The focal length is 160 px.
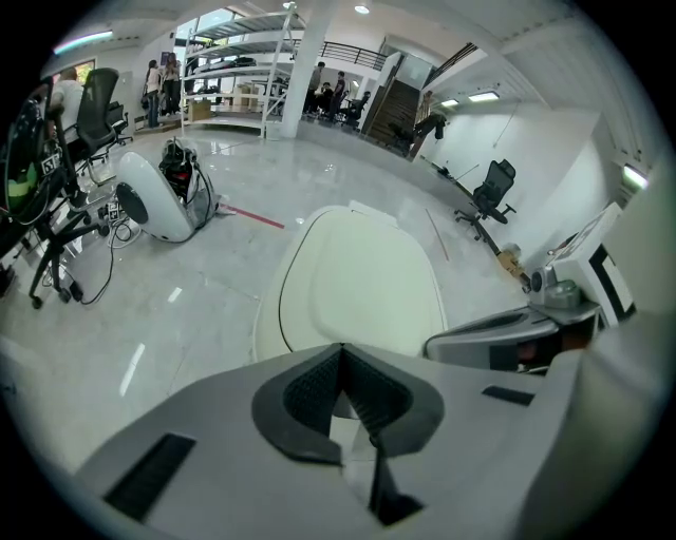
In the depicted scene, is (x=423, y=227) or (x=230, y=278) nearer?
(x=230, y=278)

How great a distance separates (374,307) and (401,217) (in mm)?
1306

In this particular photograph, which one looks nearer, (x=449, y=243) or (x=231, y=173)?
(x=231, y=173)

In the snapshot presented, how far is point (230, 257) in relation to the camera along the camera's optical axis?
557mm

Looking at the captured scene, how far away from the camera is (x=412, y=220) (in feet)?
4.265

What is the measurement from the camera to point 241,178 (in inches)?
36.42

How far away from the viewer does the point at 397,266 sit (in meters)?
0.189

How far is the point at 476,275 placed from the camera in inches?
45.10

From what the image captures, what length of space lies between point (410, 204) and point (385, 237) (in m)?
1.665

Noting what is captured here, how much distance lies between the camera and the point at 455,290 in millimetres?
897

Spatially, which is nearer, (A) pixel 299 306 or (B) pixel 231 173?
(A) pixel 299 306

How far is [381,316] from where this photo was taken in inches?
5.83

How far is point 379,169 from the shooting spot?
2171mm

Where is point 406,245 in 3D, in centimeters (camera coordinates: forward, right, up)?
(22.1, 9.8, 3.4)

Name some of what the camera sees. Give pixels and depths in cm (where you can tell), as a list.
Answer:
- lid (364, 284): 15.8 cm
- white pod-shaped machine (152, 194)

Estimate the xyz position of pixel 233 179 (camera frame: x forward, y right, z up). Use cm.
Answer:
(89.7, -72.0, 61.2)

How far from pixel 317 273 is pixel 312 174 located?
1.403 metres

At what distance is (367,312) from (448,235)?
1.711 metres
